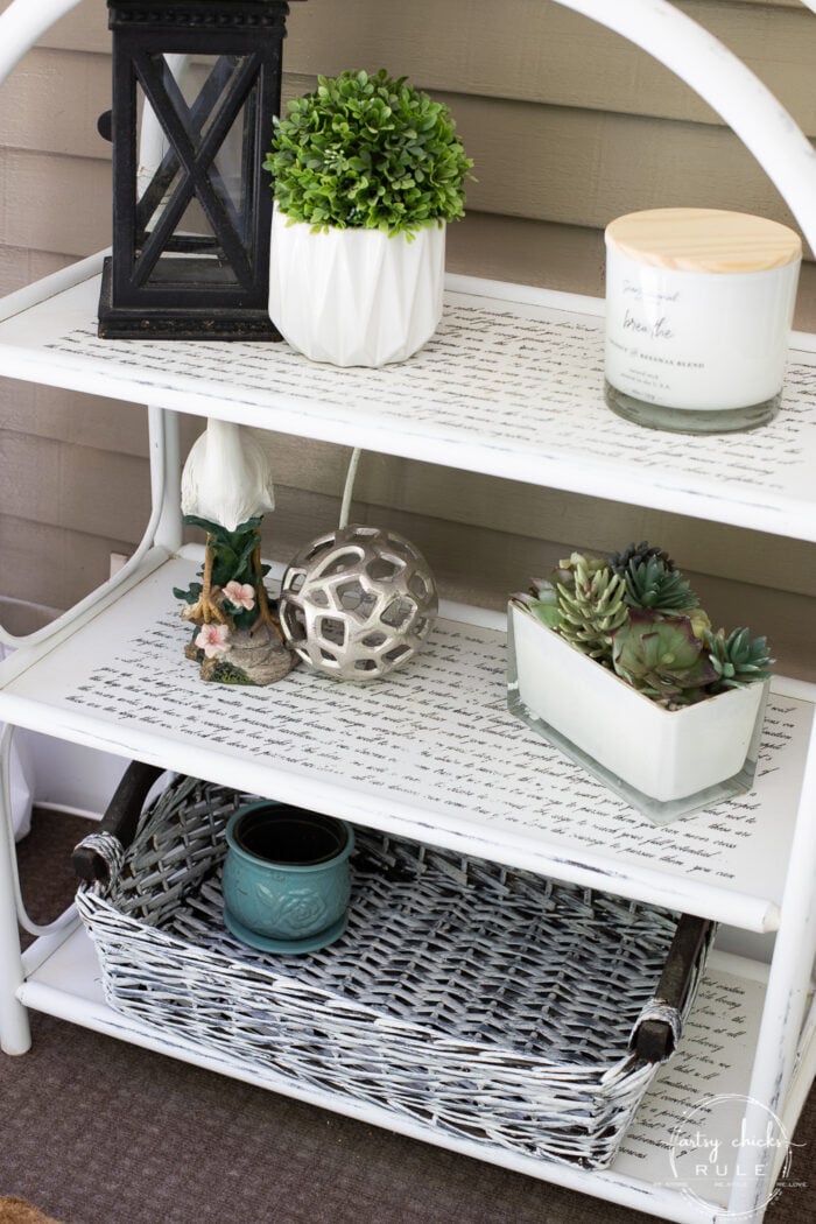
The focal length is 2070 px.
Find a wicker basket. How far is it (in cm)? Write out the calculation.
Pixel: (400, 979)
Edges: (77, 901), (669, 1043)
Size in pixels = √((669 - 77)² + (1043 - 901)²) = 609 px
Physical size ≈ 43.4 cm
Distance from the camera = focal length × physical size / size in pixels = 2070 × 43.4 / 609 = 147.5 cm
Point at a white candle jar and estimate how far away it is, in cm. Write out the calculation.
Pixel: (698, 318)
Edges: (687, 431), (709, 209)
Size in pixels = √((709 - 687)² + (431 - 209)²) = 223 px
Physical size ≈ 12.9 cm
Distance from the camera = focal length × physical size / size in pixels = 2070 × 12.9 / 223 = 119.7 cm
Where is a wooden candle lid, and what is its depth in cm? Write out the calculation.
Pixel: (703, 240)
Edges: (606, 233), (799, 247)
Size in pixels = √((799 - 606)² + (247 - 233)²) = 194 px
Physical size ≈ 11.2 cm
Distance from the camera = focal length × physical size / size in pixels = 2070 × 11.2 / 194 = 119.5 cm
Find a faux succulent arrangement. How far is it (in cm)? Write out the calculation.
Pixel: (645, 627)
Edges: (537, 581), (765, 679)
Size in pixels = √((765 - 537)² + (679 - 581)²) = 248 px
Physical size ≈ 16.0 cm
Distance from the camera = focal length × physical size / size in pixels = 2070 × 16.0 / 248 = 133.5 cm
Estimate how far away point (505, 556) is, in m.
1.60
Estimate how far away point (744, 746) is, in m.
1.34
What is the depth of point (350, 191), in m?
1.22
